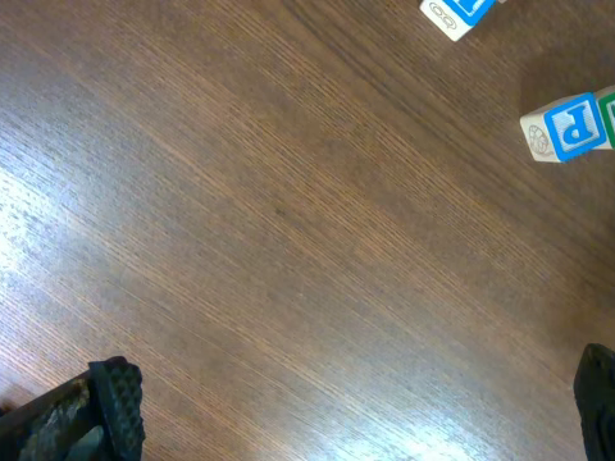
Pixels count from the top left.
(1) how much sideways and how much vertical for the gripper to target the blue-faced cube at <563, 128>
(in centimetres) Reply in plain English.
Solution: Needs 12.2 centimeters to the right and 2.2 centimeters up to point at the blue-faced cube at <563, 128>.
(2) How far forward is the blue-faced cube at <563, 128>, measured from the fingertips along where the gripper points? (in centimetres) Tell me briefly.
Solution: Close to 16.1 centimeters.
